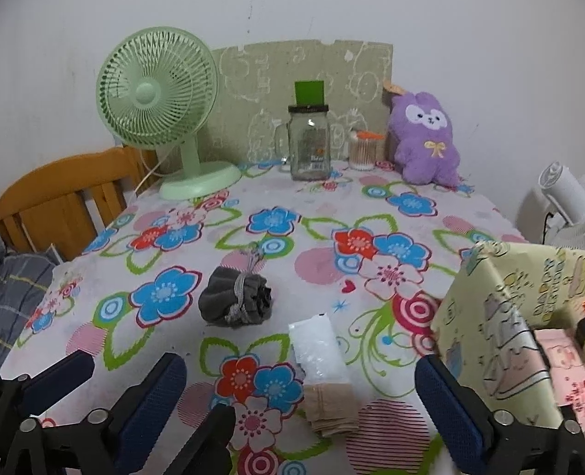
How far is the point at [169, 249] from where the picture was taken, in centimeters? 35.7 cm
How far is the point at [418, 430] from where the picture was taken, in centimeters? 14.3 cm
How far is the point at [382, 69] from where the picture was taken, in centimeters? 52.1 cm
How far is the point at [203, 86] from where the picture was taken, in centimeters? 38.2 cm
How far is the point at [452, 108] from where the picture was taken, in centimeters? 54.2 cm
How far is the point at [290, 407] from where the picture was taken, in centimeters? 17.0 cm
